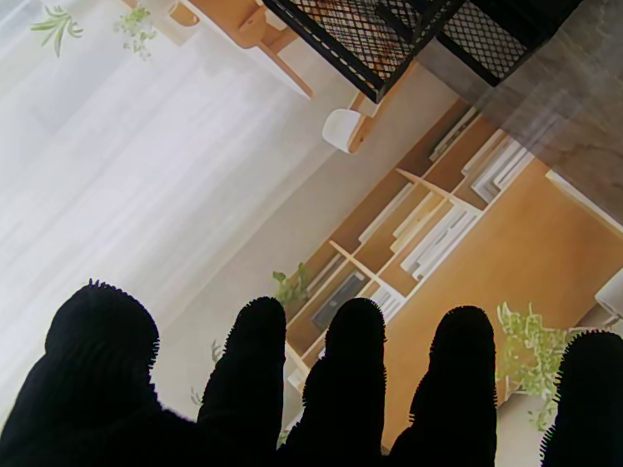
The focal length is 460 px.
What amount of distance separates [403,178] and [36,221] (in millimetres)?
428

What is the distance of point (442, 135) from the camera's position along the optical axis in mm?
514

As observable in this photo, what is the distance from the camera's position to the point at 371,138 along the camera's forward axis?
0.52m

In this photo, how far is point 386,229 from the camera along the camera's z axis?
1.650 feet

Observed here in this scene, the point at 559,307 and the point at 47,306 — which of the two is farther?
the point at 47,306

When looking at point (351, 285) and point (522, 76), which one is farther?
point (351, 285)

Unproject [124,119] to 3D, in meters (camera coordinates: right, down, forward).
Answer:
(-0.219, -0.133, 0.552)

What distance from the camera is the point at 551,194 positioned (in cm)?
49.5

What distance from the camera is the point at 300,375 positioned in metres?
0.49

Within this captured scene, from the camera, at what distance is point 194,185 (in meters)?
0.53

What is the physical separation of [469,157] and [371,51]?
0.908 feet

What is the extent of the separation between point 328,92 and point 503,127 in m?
0.20

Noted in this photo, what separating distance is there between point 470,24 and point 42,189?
0.50 metres

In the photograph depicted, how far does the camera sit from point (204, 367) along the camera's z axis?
506 mm

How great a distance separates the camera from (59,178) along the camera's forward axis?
551 millimetres

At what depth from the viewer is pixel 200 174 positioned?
1.746 feet

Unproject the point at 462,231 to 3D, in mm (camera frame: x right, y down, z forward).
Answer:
(168, -2, 497)

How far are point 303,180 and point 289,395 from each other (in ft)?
0.79

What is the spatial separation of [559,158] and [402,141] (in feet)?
0.54

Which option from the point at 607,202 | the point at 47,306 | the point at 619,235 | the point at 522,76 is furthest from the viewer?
the point at 47,306

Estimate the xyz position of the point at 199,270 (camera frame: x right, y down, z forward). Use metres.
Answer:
(-0.125, 0.042, 0.517)

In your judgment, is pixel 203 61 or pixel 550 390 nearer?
pixel 550 390

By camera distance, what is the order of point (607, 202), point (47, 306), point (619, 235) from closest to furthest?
1. point (607, 202)
2. point (619, 235)
3. point (47, 306)
